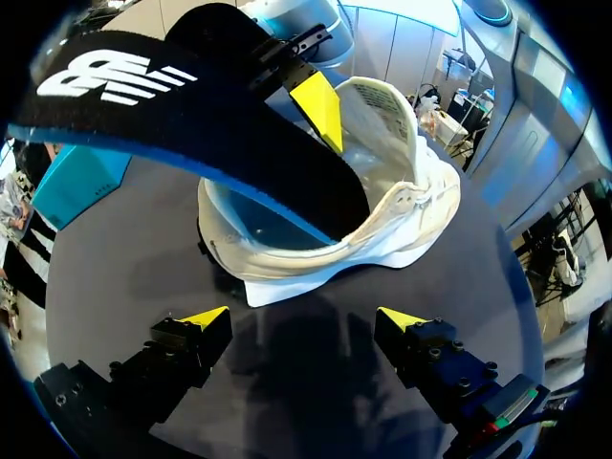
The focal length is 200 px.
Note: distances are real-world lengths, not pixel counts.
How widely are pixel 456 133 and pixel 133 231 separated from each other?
7.935 ft

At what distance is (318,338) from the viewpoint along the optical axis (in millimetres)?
165

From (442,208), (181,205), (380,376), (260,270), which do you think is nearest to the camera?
(260,270)

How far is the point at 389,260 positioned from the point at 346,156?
106mm

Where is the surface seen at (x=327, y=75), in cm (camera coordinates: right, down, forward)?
(7.5, -51.5, 50.3)

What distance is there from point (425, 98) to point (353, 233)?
2599 mm

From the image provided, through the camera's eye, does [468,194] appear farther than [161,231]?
Yes

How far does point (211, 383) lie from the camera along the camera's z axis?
137 mm

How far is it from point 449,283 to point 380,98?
0.20m

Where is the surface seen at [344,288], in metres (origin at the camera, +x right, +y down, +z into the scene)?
(0.039, 0.052, 0.188)

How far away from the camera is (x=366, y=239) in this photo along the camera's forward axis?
124 mm

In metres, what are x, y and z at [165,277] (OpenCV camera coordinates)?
(-0.159, 0.050, 0.189)

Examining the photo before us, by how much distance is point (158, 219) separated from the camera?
0.23 metres

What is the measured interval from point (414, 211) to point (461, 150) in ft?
7.83

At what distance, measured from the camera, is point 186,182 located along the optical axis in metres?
0.26

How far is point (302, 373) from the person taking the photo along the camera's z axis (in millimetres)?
148

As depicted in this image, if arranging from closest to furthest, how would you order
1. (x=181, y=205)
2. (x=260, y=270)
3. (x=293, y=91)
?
(x=293, y=91)
(x=260, y=270)
(x=181, y=205)

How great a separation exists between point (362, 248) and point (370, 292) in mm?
77

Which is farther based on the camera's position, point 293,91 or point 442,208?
point 442,208

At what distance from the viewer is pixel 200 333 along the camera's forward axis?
7.2 centimetres

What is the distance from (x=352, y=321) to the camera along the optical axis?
172 millimetres

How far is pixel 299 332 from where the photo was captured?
0.17m
